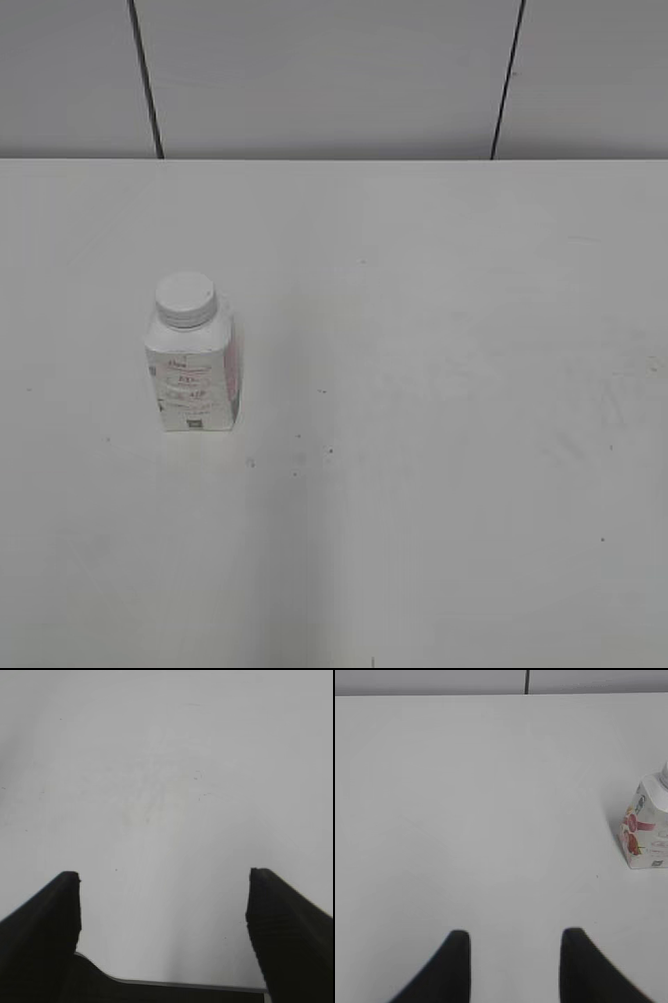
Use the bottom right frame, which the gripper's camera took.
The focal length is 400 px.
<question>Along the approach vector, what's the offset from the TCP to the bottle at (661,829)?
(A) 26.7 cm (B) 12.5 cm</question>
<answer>A</answer>
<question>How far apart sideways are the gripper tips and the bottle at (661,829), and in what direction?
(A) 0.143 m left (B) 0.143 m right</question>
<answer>B</answer>
